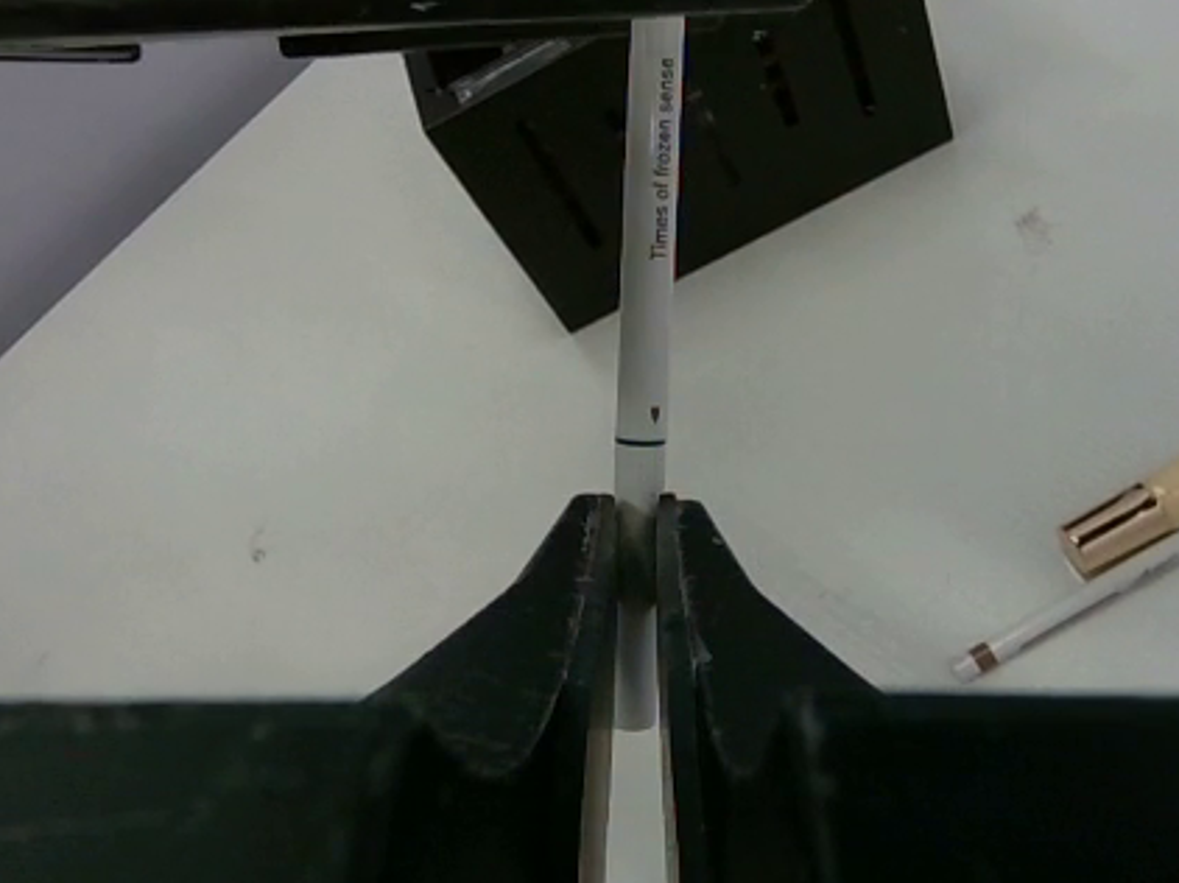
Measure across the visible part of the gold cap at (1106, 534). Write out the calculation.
Real size ≈ 3.1 cm
Edge pixels: (1069, 555), (1159, 506)
Apparent size = √((1159 - 1069)² + (555 - 506)²) = 102 px
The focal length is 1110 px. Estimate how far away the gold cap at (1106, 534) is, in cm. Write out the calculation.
Depth = focal length × real size / apparent size = 1110 × 3.1 / 102 = 33.7 cm
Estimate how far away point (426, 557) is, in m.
0.450
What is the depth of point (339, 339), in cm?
54.8
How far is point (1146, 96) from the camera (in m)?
0.445
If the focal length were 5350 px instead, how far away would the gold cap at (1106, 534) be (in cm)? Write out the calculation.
Depth = focal length × real size / apparent size = 5350 × 3.1 / 102 = 162.6 cm
